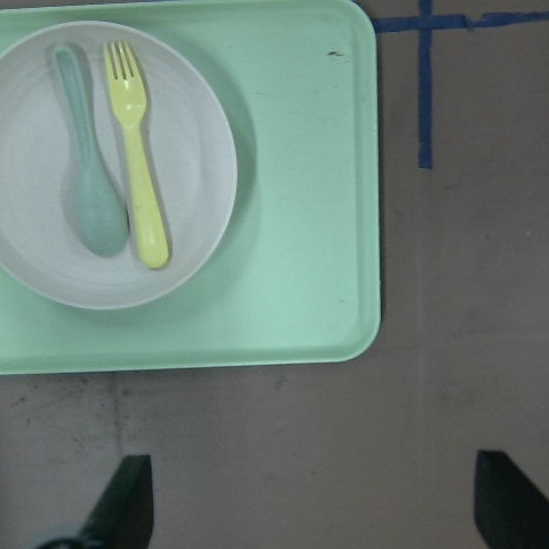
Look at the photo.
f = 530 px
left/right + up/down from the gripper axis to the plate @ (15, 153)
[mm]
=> left: 202 mm and up: 123 mm
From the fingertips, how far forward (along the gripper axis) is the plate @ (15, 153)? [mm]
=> 241 mm
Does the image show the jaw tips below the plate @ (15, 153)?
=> yes
